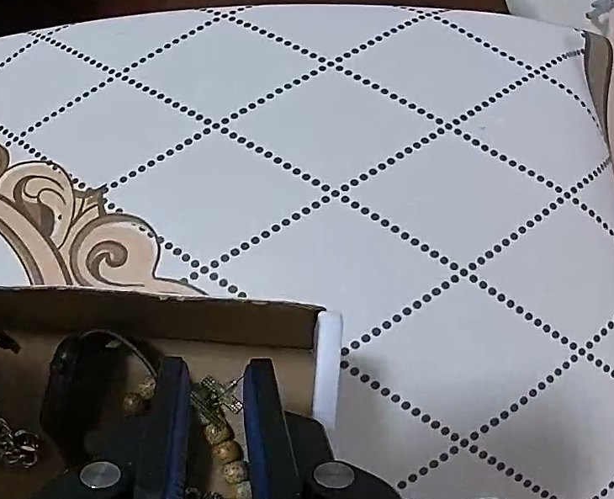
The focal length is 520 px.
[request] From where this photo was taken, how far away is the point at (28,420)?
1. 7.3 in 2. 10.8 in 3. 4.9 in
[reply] 1. 7.3 in
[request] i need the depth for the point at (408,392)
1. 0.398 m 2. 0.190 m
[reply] 2. 0.190 m
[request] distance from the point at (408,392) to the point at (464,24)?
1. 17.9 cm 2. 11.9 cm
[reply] 1. 17.9 cm
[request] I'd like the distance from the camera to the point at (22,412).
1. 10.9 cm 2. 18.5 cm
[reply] 2. 18.5 cm
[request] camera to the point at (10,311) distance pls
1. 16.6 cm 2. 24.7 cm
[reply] 1. 16.6 cm
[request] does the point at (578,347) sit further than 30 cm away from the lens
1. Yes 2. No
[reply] 2. No
